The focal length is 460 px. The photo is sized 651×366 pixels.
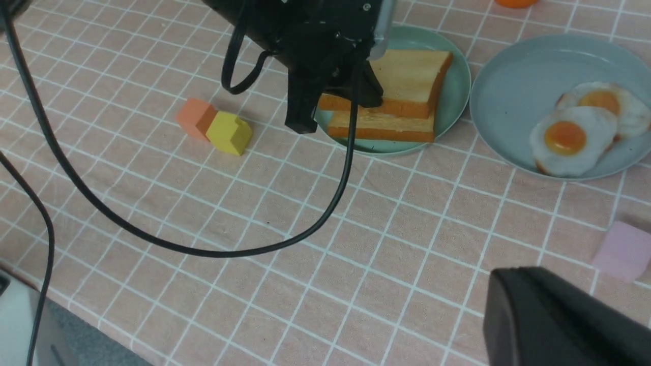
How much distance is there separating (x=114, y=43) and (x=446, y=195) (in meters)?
0.55

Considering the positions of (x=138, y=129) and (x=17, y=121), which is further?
(x=17, y=121)

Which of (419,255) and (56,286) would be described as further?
(56,286)

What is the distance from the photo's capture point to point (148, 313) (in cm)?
48.5

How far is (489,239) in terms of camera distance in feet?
1.47

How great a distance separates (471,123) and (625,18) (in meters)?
0.22

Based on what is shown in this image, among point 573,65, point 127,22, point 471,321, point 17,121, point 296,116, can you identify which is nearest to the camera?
point 296,116

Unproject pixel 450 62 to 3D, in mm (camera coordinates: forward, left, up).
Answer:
(515, -129, 143)

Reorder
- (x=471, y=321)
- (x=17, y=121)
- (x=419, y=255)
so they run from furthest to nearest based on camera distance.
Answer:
(x=17, y=121) > (x=419, y=255) > (x=471, y=321)

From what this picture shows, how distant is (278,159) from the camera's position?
54.3 centimetres

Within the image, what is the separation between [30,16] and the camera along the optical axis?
78.6 centimetres

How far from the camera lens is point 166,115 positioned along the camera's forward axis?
61.3 cm

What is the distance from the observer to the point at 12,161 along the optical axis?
24.84 inches

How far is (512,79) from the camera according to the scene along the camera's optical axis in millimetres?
524

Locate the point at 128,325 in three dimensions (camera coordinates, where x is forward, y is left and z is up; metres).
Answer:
(0.484, 0.215, -0.140)

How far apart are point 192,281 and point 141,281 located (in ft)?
0.20

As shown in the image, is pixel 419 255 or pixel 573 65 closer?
pixel 419 255

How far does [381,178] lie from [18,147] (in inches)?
20.16

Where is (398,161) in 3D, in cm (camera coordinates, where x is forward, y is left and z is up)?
(50.8, -7.0, 3.3)

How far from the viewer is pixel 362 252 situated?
18.43 inches

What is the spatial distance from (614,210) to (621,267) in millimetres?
71

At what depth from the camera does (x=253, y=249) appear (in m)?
0.49

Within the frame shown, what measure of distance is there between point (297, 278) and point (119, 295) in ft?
0.66
